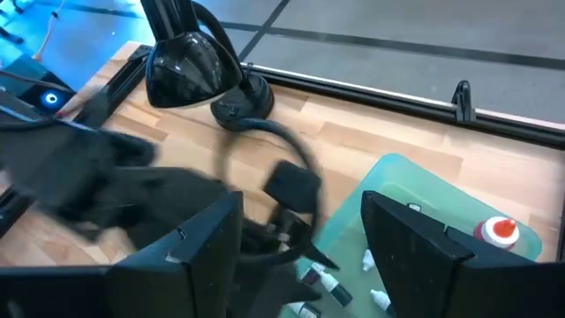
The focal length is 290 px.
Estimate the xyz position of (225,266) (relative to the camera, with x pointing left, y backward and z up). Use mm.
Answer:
(15, -79, -30)

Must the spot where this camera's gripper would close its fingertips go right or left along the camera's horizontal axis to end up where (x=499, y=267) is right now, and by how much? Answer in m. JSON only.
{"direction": "right", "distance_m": 0.032}

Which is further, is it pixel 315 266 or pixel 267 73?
pixel 267 73

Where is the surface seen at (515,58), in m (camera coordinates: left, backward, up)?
(-1.268, -1.540, 0.533)

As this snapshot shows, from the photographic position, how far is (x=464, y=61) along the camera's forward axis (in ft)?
5.299

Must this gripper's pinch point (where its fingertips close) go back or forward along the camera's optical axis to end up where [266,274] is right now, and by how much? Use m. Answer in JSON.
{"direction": "forward", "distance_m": 0.097}

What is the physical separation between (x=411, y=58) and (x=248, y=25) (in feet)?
4.327

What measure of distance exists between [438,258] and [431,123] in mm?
456

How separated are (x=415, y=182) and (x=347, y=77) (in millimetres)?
1493

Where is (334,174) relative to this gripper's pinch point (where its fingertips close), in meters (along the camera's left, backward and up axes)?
(-0.075, -0.355, -0.009)

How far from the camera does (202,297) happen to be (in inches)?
2.46

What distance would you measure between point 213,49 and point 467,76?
1.660m

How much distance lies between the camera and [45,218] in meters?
0.575

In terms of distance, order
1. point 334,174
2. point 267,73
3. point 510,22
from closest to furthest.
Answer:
point 334,174 → point 267,73 → point 510,22

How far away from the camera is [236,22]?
2417 mm

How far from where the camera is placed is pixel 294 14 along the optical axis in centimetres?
225.6

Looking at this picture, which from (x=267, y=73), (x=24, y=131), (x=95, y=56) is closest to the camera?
(x=24, y=131)

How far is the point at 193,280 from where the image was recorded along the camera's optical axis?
57 millimetres

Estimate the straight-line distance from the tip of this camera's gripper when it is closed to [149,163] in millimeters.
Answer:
168

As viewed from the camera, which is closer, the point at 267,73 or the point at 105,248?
the point at 105,248

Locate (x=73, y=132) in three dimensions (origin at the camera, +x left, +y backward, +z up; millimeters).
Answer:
(171, -235, 20)

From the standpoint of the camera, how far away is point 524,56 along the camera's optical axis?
1.531 meters

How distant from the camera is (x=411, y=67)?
1.691 metres

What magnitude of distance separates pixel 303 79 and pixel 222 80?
9.75 inches

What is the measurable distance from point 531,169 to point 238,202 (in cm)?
46.3

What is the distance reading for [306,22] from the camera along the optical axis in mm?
2170

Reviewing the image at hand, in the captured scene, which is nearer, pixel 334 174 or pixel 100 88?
pixel 334 174
